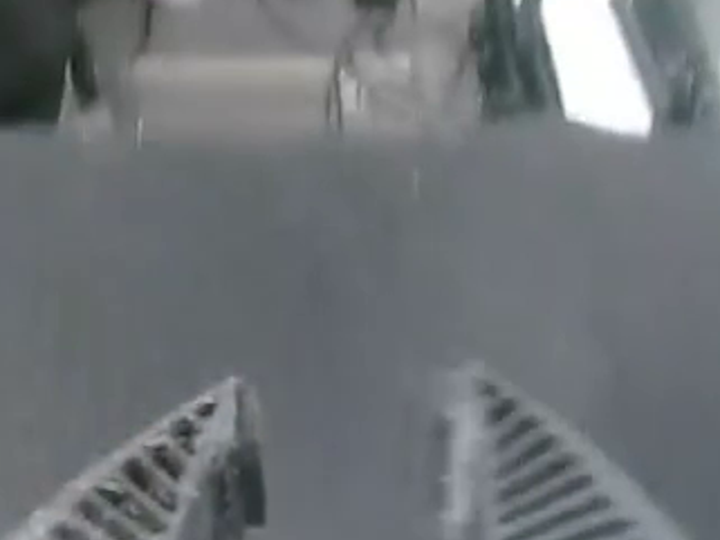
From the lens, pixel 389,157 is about 26.8 cm away.
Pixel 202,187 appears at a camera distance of 25.9 cm.
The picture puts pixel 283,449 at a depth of 22.3 cm.
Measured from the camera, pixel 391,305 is 24.4 cm away.
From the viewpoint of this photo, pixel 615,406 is 23.4 cm away.
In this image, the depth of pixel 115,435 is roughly 22.2 cm.
